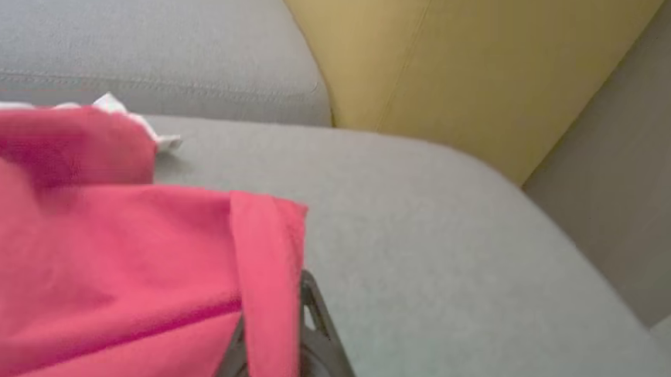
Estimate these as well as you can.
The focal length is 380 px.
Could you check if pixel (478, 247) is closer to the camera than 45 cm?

Yes

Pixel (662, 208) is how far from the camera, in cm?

50 cm

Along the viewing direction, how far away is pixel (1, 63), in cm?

37 cm

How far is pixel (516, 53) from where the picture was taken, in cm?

47 cm

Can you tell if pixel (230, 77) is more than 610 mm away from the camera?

No

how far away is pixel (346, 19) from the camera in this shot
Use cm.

56 cm

